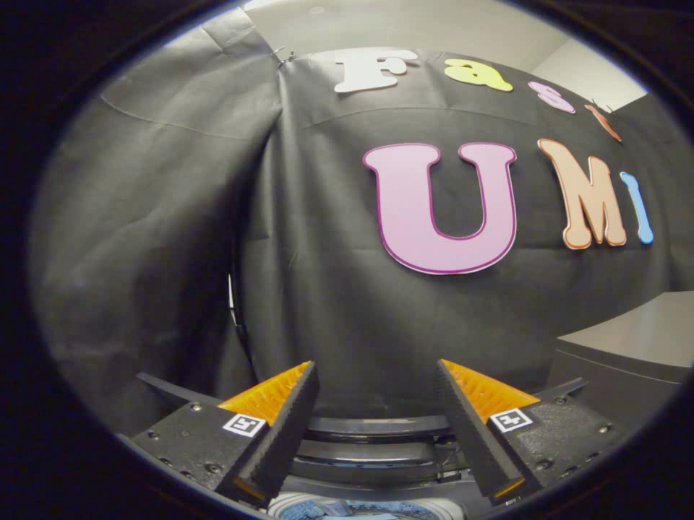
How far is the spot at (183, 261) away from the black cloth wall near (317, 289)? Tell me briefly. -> About 0.253 m apart.
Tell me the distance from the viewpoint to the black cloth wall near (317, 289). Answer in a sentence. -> Its depth is about 0.444 m.
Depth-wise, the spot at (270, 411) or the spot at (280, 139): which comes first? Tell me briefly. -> The spot at (270, 411).
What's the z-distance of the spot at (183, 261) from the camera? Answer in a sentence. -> I'd estimate 0.317 m.
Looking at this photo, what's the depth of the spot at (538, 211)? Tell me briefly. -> Looks like 0.352 m.
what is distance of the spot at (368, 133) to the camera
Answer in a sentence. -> Its depth is about 0.454 m.
